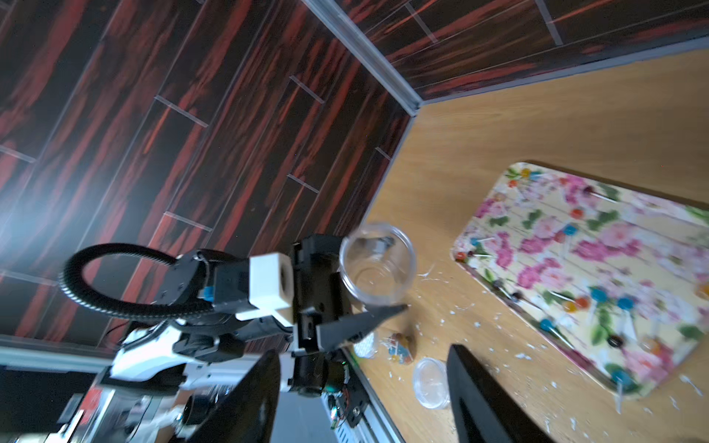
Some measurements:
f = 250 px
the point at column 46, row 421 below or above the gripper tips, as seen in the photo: below
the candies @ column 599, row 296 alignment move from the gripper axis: right 12 inches, then down 5 inches
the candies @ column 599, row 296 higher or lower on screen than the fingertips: higher
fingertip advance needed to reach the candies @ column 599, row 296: 7 inches
